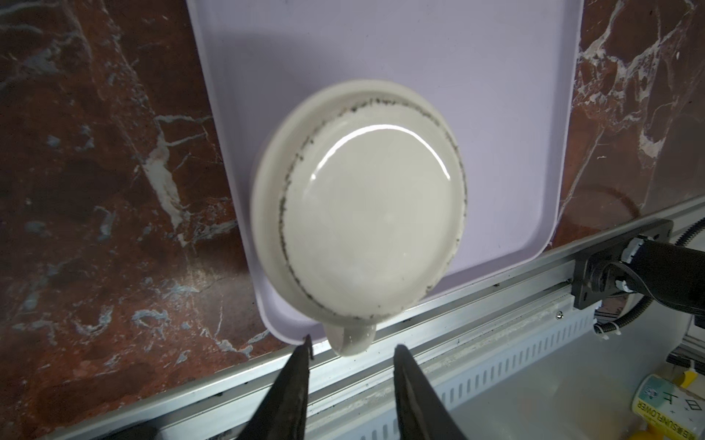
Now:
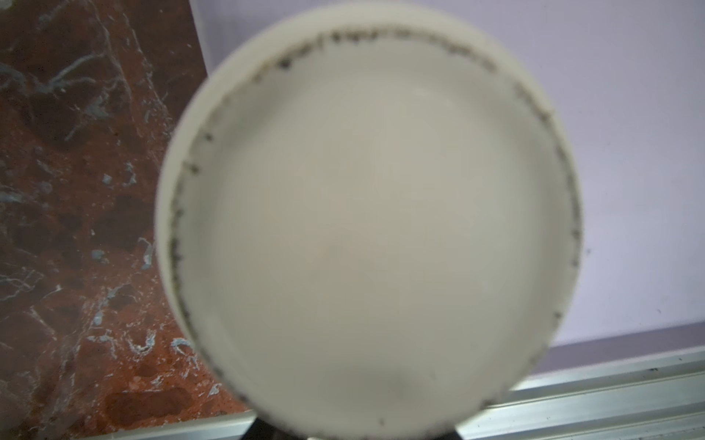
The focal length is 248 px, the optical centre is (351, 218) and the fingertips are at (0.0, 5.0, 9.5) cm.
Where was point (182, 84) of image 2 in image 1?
[155, 52]
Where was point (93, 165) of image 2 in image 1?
[33, 125]
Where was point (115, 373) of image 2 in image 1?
[54, 362]
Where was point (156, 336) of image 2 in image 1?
[113, 311]
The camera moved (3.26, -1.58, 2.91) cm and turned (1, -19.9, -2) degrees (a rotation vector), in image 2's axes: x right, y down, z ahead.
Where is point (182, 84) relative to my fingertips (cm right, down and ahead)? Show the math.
Match in image 1: (155, 52)
Lens distortion: small
With the camera's turn undone = (155, 52) rotated by (-1, 19.9, 2) degrees = (274, 81)
Parallax in x = 274 − 182 = 92 px
Pixels from centre = 274 − 351 = -77 px
Depth = (focal length × move right − pixels from centre × move ahead) ÷ parallax = (248 × 3.26 − (-77) × 2.91) ÷ 92 = (808.48 − (-224.07)) ÷ 92 = 1032.55 ÷ 92 = 11.2 cm
Right of the camera ≈ -7.7 cm
Down from the camera ≈ -5.7 cm
From the fingertips = (right, down, depth) − fingertips = (-7.7, -5.7, 11.2) − (0.0, 5.0, 9.5) = (-7.7, -10.7, 1.7) cm
Between the fingers? no
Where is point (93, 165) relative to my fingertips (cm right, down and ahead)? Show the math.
Match in image 1: (33, 125)
Lens distortion: small
With the camera's turn undone = (33, 125) rotated by (-1, 19.9, 2) degrees = (198, 148)
Parallax in x = 198 − 93 = 105 px
Pixels from centre = 198 − 351 = -153 px
Depth = (focal length × move right − pixels from centre × move ahead) ÷ parallax = (248 × 3.26 − (-153) × 2.91) ÷ 105 = (808.48 − (-445.23)) ÷ 105 = 1253.71 ÷ 105 = 11.9 cm
Right of the camera = (x − centre x) × depth ÷ focal length = (93 − 351) × 11.9 ÷ 248 = -12.4 cm
Down from the camera = (y − centre y) × depth ÷ focal length = (165 − 218) × 11.9 ÷ 248 = -2.5 cm
From the fingertips = (right, down, depth) − fingertips = (-12.4, -2.5, 11.9) − (0.0, 5.0, 9.5) = (-12.4, -7.5, 2.4) cm
Between the fingers? no
